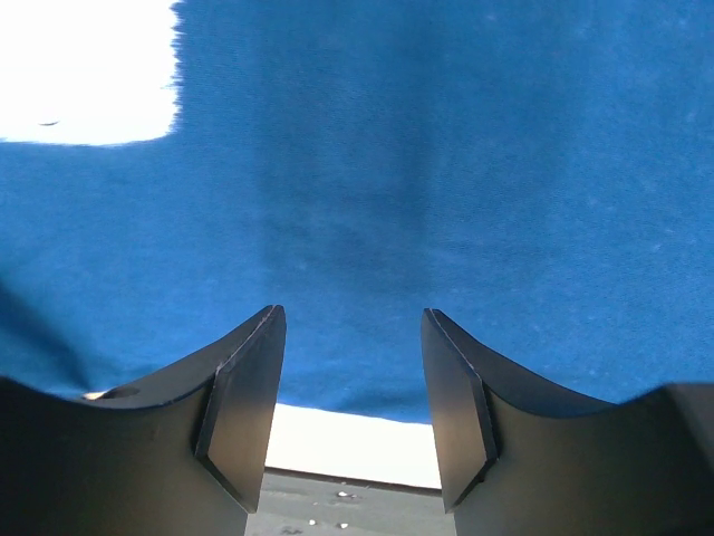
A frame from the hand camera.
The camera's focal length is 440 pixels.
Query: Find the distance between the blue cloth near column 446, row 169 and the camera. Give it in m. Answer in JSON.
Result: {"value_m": 0.151}
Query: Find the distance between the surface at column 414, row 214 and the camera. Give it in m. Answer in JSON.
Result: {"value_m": 0.160}
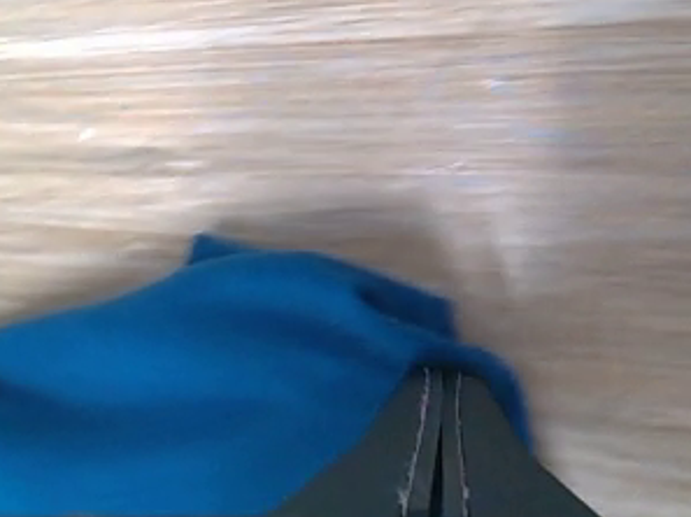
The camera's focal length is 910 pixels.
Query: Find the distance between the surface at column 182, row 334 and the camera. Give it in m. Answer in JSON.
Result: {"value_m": 0.171}
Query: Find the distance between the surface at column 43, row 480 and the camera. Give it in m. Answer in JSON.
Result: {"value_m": 0.189}
